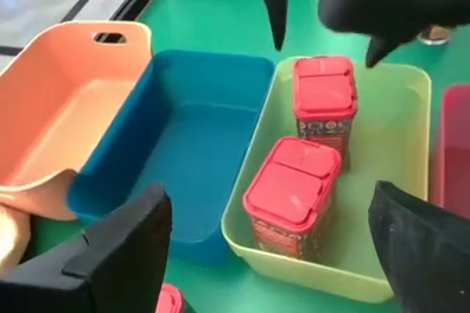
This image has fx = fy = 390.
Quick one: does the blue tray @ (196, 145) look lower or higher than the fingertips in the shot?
The blue tray @ (196, 145) is higher in the shot.
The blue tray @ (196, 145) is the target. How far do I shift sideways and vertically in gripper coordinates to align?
Move 5.1 cm left and 9.2 cm down.
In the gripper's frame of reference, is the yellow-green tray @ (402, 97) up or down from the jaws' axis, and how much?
It's 3.2 cm down in the gripper's frame.
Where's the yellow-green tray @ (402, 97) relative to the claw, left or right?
My answer: right.
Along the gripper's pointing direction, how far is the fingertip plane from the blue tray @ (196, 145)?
Looks like 28.3 cm.
